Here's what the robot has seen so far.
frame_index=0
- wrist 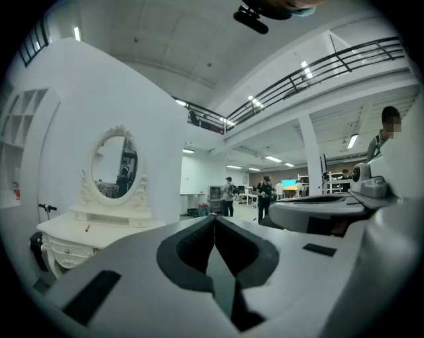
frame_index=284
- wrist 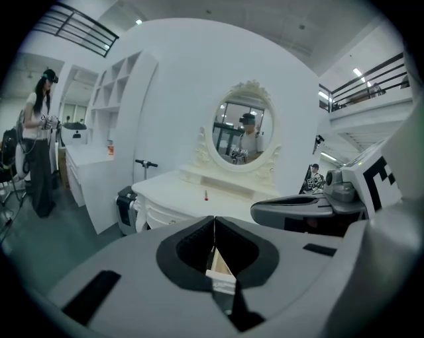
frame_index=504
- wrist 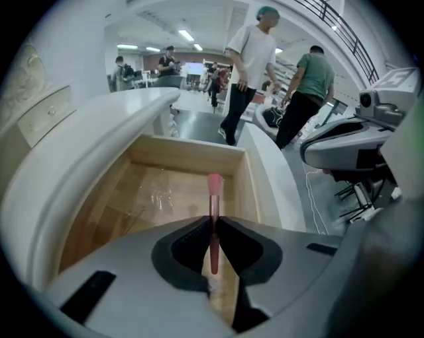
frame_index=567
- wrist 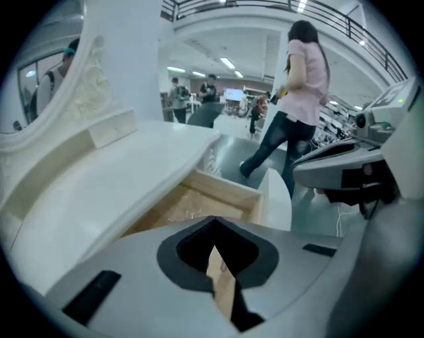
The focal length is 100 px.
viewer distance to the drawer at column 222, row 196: 0.3 metres
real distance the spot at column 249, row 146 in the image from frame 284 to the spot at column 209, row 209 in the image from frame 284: 0.5 metres
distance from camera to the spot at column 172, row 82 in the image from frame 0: 3.6 metres
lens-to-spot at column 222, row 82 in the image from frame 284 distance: 0.7 metres
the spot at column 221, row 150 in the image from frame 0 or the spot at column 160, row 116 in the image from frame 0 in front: The spot at column 160, row 116 in the image from frame 0
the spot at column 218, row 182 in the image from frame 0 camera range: 4.6 metres
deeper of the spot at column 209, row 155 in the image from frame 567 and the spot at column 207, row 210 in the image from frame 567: The spot at column 209, row 155 in the image from frame 567
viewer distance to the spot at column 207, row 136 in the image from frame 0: 3.2 metres
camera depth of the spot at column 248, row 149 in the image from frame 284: 0.7 metres
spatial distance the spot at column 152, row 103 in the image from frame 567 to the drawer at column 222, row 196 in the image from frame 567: 0.6 metres
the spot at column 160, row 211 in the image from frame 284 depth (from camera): 0.4 metres
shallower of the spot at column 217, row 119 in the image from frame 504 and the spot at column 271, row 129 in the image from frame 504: The spot at column 271, row 129 in the image from frame 504
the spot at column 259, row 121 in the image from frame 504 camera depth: 1.6 metres
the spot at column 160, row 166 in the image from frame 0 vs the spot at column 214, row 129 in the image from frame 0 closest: The spot at column 160, row 166 in the image from frame 0
